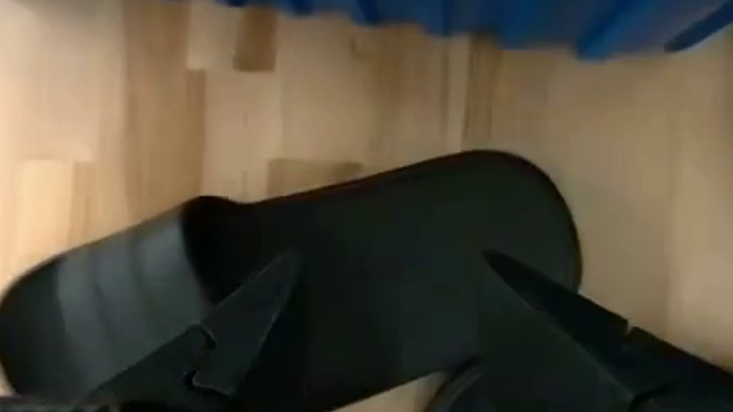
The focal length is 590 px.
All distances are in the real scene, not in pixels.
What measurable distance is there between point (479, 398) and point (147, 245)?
145 millimetres

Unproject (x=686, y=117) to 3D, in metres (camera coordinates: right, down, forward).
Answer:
(0.131, -0.037, 0.242)

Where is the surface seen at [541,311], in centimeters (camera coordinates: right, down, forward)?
(2.3, 1.4, 8.0)

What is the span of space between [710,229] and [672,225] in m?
0.01

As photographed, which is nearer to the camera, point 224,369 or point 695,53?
point 224,369

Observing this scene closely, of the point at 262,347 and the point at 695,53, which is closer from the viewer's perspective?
the point at 262,347

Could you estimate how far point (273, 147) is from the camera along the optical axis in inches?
10.53

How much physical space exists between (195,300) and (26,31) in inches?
6.97

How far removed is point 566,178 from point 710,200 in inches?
2.24

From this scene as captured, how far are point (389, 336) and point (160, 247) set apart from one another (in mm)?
98

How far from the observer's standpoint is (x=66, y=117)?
282 mm

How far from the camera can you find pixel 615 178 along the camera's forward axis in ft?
0.81

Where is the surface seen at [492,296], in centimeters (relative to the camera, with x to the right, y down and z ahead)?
(2.0, 1.4, 9.5)

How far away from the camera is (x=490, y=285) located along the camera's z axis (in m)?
0.10

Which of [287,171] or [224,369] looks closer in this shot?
[224,369]

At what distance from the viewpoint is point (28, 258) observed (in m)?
0.29

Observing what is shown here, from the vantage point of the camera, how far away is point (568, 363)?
7.3cm

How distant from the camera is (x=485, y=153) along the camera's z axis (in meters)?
0.24

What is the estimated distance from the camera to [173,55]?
0.895ft

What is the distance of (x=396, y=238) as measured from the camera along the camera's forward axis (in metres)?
0.24
